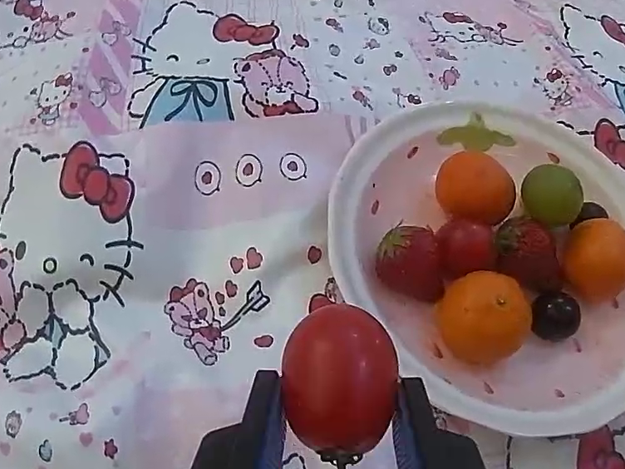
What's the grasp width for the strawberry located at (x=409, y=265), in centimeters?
About 3.1 cm.
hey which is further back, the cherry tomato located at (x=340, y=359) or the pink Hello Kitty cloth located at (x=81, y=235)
Probably the pink Hello Kitty cloth.
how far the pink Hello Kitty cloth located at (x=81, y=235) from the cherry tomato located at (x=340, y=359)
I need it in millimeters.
I get 166 mm.
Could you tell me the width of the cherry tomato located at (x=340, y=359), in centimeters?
It's about 2.8 cm across.
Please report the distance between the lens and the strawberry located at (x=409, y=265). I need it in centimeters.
It's roughly 23.5 cm from the lens.
